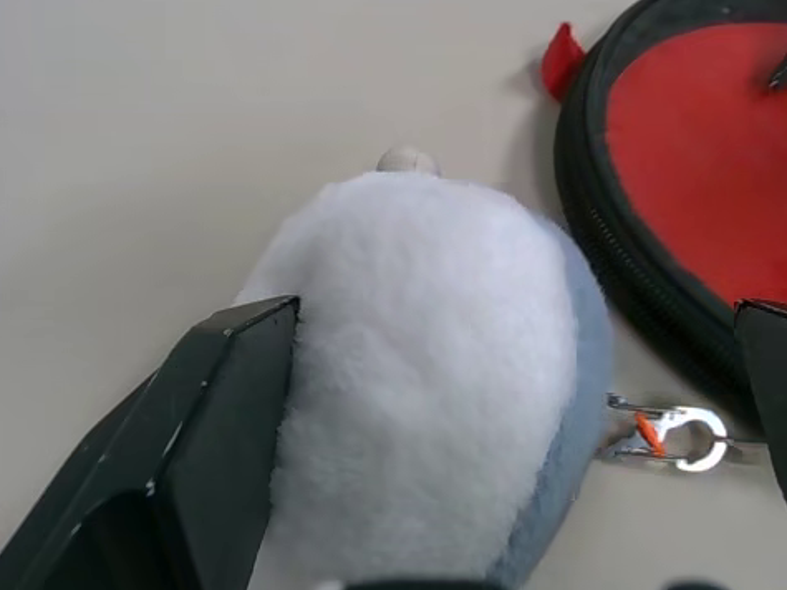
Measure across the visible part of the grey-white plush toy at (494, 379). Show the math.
Actual size ≈ 4.9 cm
Opposite edges: (293, 389), (610, 374)
Apparent size = √((610 - 293)² + (389 - 374)²) = 317 px
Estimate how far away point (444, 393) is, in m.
0.086
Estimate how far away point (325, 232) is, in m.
0.101
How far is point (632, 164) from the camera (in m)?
0.186
